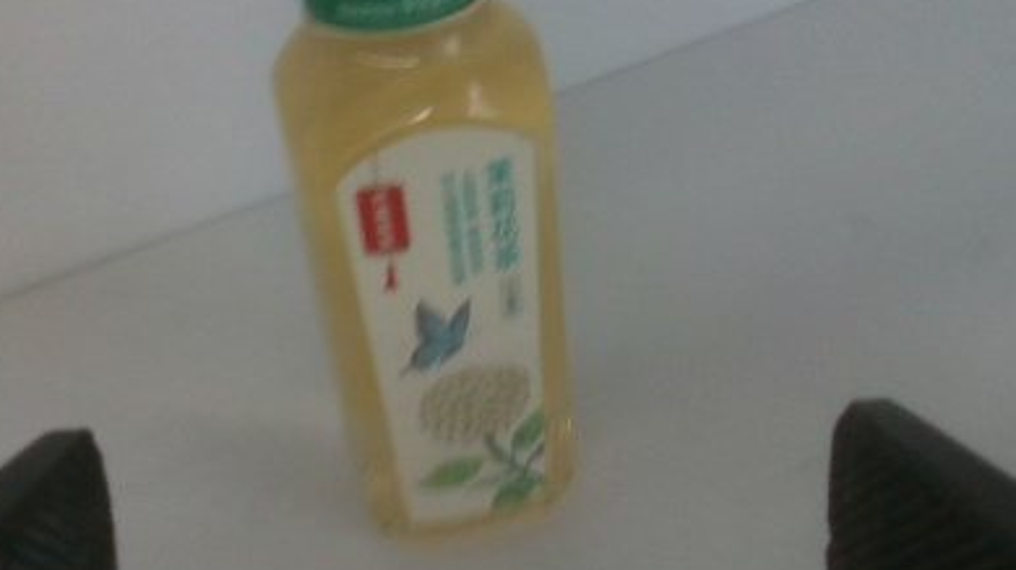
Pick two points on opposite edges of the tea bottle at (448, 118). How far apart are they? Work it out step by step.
True size: about 5.9 cm
Opposite edges: (286, 145), (551, 101)
Apparent size = sqrt((551 - 286)^2 + (145 - 101)^2) = 269 px
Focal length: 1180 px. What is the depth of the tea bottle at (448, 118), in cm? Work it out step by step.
Depth = focal length * true size / apparent size = 1180 * 5.9 / 269 = 25.9 cm
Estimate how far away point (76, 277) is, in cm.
44.5
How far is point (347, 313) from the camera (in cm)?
27.9
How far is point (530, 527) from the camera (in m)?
0.324
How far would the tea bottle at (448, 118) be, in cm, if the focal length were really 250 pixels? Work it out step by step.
Depth = focal length * true size / apparent size = 250 * 5.9 / 269 = 5.5 cm
